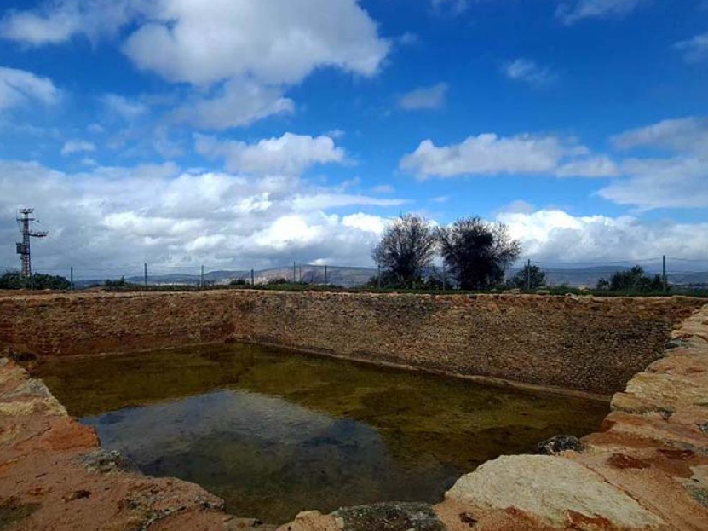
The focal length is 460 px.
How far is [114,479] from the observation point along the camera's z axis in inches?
127

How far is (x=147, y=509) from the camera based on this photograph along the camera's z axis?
284cm

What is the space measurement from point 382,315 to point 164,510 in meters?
14.1

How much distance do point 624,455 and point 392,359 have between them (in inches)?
516

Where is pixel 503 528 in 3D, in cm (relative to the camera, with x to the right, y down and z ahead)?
(80, 141, 255)

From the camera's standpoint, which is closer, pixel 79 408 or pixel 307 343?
pixel 79 408

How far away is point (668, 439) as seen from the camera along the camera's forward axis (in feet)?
12.4

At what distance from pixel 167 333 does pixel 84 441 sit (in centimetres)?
1641

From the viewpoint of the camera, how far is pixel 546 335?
1348cm

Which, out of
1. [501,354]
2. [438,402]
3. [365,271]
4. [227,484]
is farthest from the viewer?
[365,271]

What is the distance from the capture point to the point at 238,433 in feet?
29.6

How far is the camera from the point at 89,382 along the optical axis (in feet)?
42.9

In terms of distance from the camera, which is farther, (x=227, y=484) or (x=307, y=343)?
(x=307, y=343)

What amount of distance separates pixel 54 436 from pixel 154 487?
1.34 meters

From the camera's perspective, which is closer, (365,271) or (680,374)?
(680,374)

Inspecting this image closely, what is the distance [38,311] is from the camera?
53.3 ft

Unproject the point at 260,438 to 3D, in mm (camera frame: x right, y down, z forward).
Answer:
(-1798, 3294, 8767)

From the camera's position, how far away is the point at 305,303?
19.0 metres

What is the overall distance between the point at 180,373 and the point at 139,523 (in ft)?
41.7

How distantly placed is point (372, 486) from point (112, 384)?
9112 mm

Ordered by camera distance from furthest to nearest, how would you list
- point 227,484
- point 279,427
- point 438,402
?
point 438,402 → point 279,427 → point 227,484

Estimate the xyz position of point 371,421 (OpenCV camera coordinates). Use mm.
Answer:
(373, 3454, 10323)

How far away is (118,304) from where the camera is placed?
1806 cm
